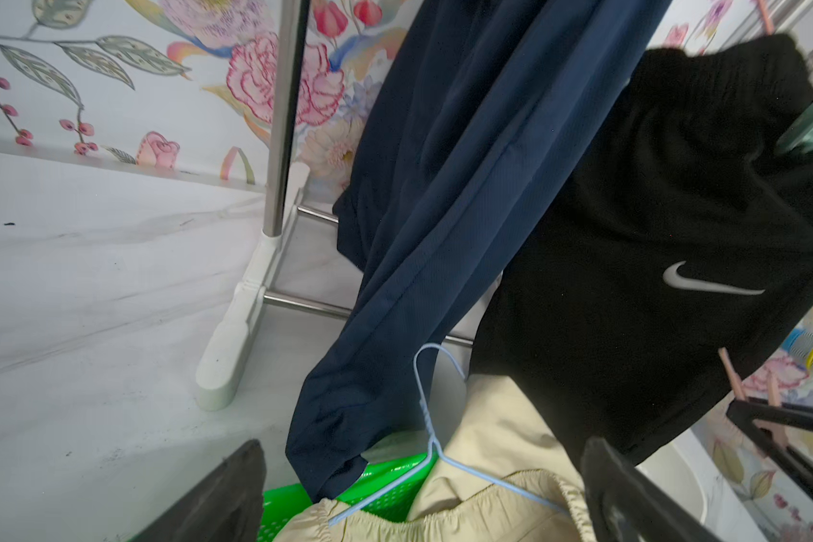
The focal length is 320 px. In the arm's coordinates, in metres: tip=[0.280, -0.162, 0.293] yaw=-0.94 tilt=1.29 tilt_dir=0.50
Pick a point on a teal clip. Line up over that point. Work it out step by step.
Teal clip: pixel (800, 139)
Spot straight below the gripper: (326, 539)
Gap right in the image ≈ 0.226 m
Gap up in the image ≈ 0.183 m
Image right, in the arm's axes = (cos(yaw), sin(yaw)) = (cos(-0.94), sin(-0.94)) = (0.590, -0.808)
Image up, in the arm's axes = (-sin(yaw), cos(yaw)) = (0.808, 0.590)
Move = gap right × image right + gap up × image up = 0.226 × (0.590, -0.808) + 0.183 × (0.808, 0.590) = (0.281, -0.075) m
Target = tip + move = (0.280, -0.162) + (0.281, -0.075) = (0.561, -0.237) m
Length of the move = √(0.281² + (-0.075)²) = 0.291 m
Lined up to begin with (within 0.02 m)? 0.291 ≥ 0.02, so no
